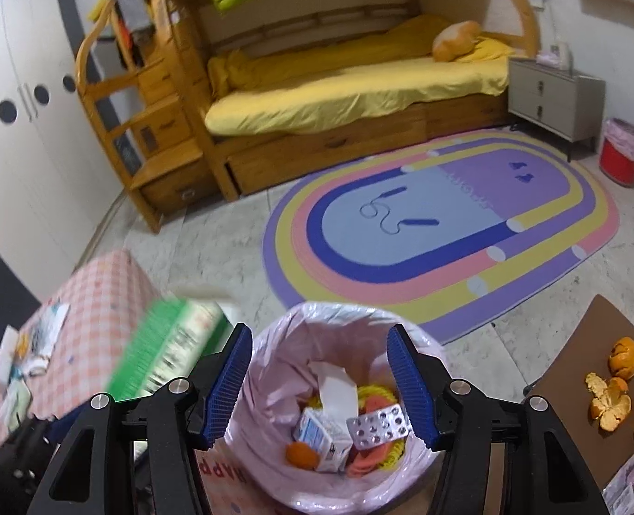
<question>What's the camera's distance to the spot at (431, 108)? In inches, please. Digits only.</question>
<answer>44.2</answer>
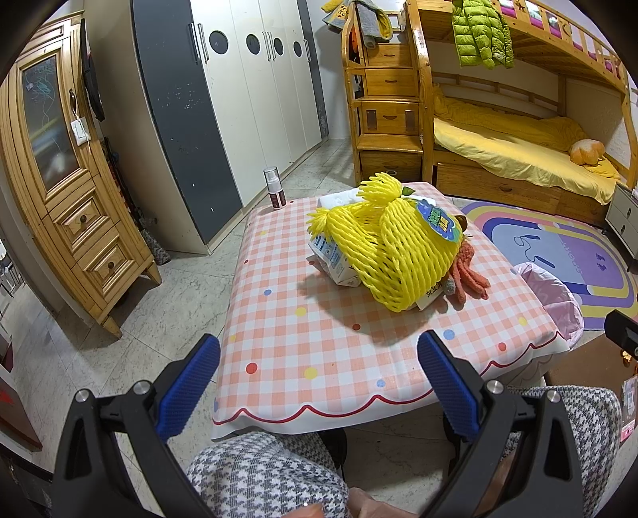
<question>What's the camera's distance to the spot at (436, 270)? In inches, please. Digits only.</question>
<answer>9.4</answer>
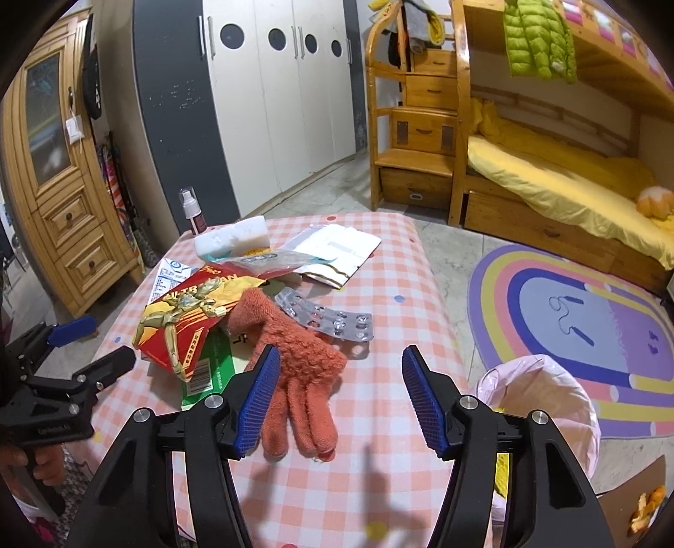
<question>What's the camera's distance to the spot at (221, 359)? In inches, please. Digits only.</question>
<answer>7.8</answer>
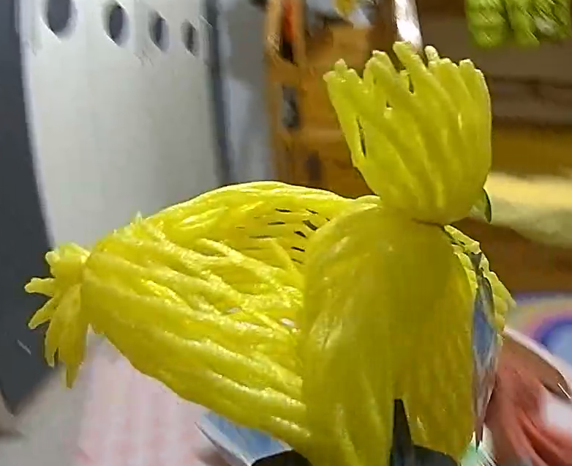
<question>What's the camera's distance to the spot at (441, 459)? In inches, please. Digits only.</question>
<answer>3.2</answer>
